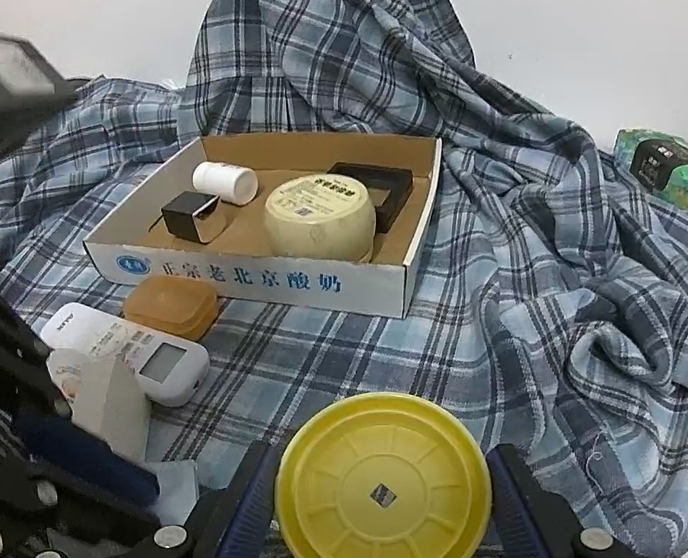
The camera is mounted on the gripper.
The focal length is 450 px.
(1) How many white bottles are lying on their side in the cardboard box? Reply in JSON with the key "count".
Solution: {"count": 1}
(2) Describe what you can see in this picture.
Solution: My gripper is holding a round yellow lid-like object above a blue and grey plaid cloth, where a shallow cardboard box holds several small items and a white remote control and other objects lie nearby.
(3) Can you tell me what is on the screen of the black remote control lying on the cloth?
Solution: The remote control is white, not black, and I can't make out anything on its screen.
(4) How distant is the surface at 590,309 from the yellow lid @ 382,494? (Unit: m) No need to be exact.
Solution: 0.17 m
